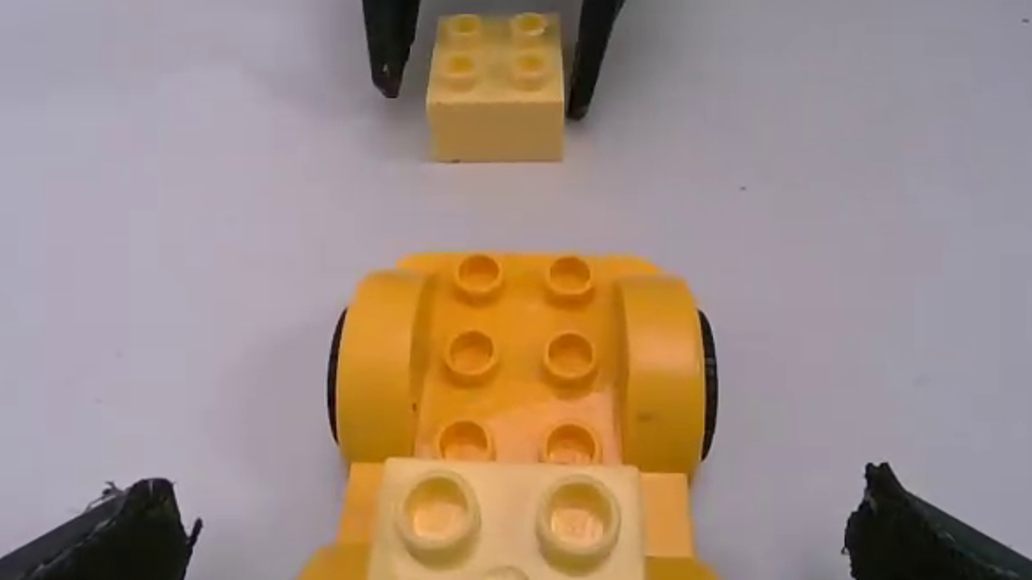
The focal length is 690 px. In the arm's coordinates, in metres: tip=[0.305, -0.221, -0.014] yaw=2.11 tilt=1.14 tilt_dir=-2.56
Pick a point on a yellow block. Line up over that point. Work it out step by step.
Yellow block: pixel (496, 86)
Spot straight below the gripper: (512, 521)
Error right in the picture: about -0.004 m
Error up in the picture: about 0.100 m
Picture right, in the arm's axes = (cos(yaw), sin(yaw)) = (cos(2.11), sin(2.11)) = (-0.513, 0.858)
Picture up, in the arm's axes = (-sin(yaw), cos(yaw)) = (-0.858, -0.513)
Move = error right * picture right + error up * picture up = -0.004 * (-0.513, 0.858) + 0.100 * (-0.858, -0.513) = (-0.084, -0.055) m
Target = tip + move = (0.305, -0.221) + (-0.084, -0.055) = (0.221, -0.276) m
Distance to move = sqrt((-0.084)^2 + (-0.055)^2) = 0.100 m
Lined up before moving (within 0.02 m)? 0.100 >= 0.02, so no
